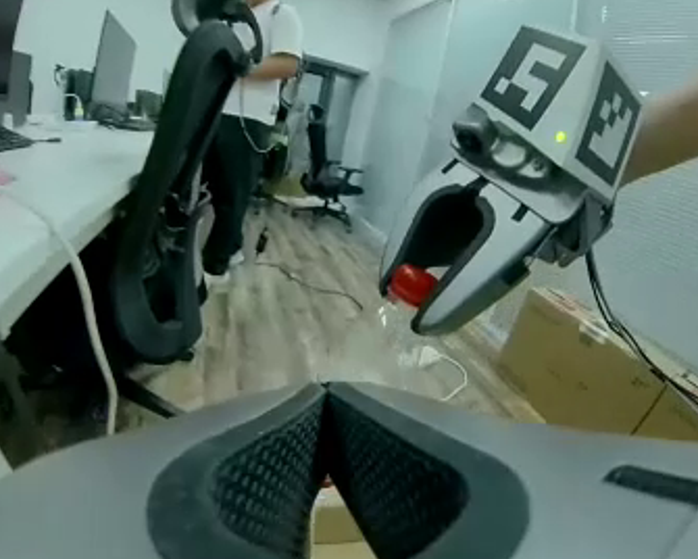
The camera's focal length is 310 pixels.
- Which is the far one, the cap or the spot at pixel <532, 17>? If something is missing from the image, reply "not visible".
- the spot at pixel <532, 17>
- For this image, determine the depth of the spot at pixel <446, 36>.
- 6.9 feet
